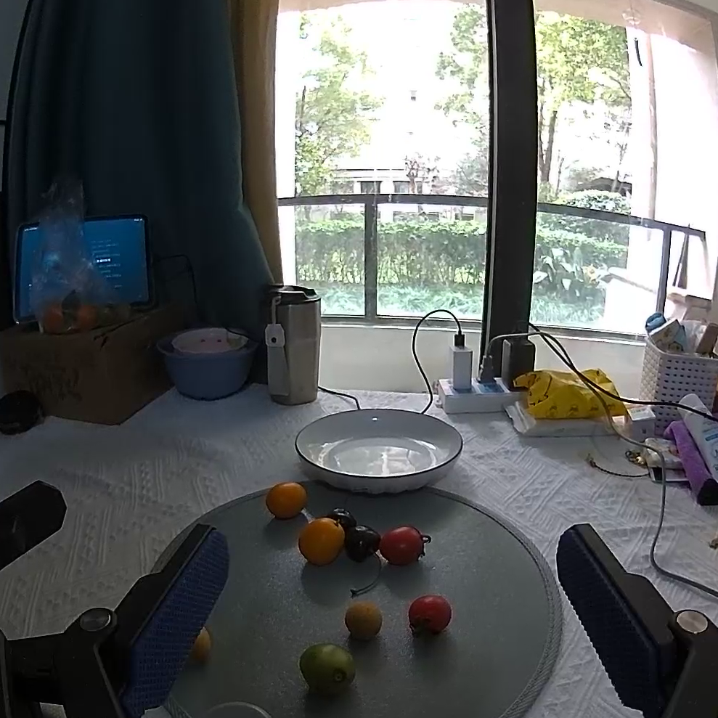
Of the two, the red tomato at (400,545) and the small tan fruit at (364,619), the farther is the red tomato.
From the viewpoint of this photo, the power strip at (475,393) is 62.2 centimeters away.
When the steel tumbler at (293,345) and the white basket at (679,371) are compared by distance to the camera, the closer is the white basket.
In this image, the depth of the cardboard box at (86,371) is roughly 51.0 centimeters.
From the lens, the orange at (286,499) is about 38.0 centimeters away.
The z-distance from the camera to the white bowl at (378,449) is 51.1 centimeters.
